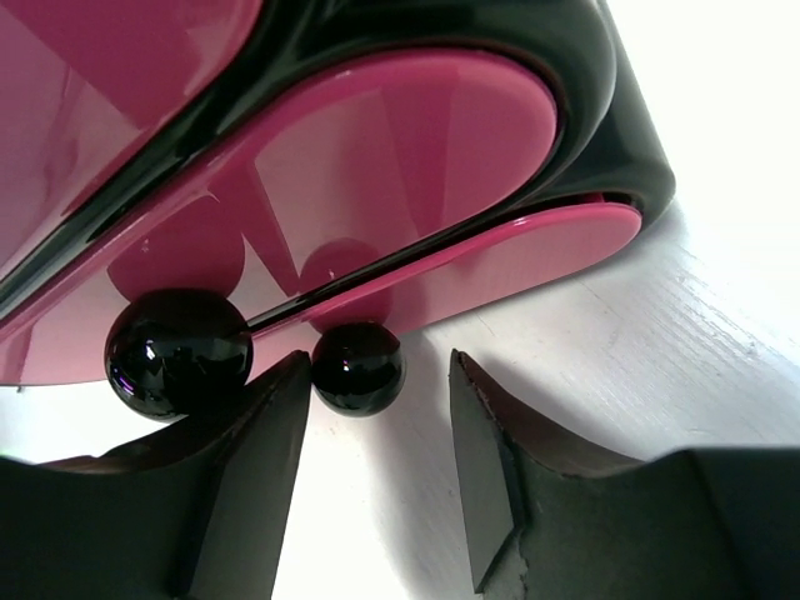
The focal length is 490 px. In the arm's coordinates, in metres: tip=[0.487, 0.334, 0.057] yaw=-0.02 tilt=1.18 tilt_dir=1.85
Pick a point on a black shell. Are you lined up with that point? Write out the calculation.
Black shell: pixel (599, 75)
Spot straight below the gripper: (379, 361)
Offset right in the picture ~ 0.079 m
Offset up in the picture ~ 0.033 m
Picture right, in the arm's axes = (cos(yaw), sin(yaw)) = (cos(-0.02), sin(-0.02)) = (1.000, -0.020)
Picture up, in the arm's axes = (-sin(yaw), cos(yaw)) = (0.020, 1.000)
Move = offset right * picture right + offset up * picture up = 0.079 * (1.000, -0.020) + 0.033 * (0.020, 1.000) = (0.080, 0.031) m
Target = tip + move = (0.487, 0.334) + (0.080, 0.031) = (0.567, 0.365) m
Length of the move = sqrt(0.080**2 + 0.031**2) = 0.086 m
Lined up (within 0.02 m)? 0.086 >= 0.02, so no
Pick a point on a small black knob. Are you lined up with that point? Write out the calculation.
Small black knob: pixel (356, 368)
Spot straight below the gripper: (379, 361)
Offset right in the picture ~ 0.004 m
Offset up in the picture ~ -0.003 m
Picture right, in the arm's axes = (cos(yaw), sin(yaw)) = (cos(-0.02), sin(-0.02)) = (1.000, -0.020)
Picture up, in the arm's axes = (-sin(yaw), cos(yaw)) = (0.020, 1.000)
Move = offset right * picture right + offset up * picture up = 0.004 * (1.000, -0.020) + (-0.003) * (0.020, 1.000) = (0.004, -0.003) m
Target = tip + move = (0.487, 0.334) + (0.004, -0.003) = (0.491, 0.331) m
Length of the move = sqrt(0.004**2 + (-0.003)**2) = 0.005 m
Lined up (within 0.02 m)? 0.005 < 0.02, so yes
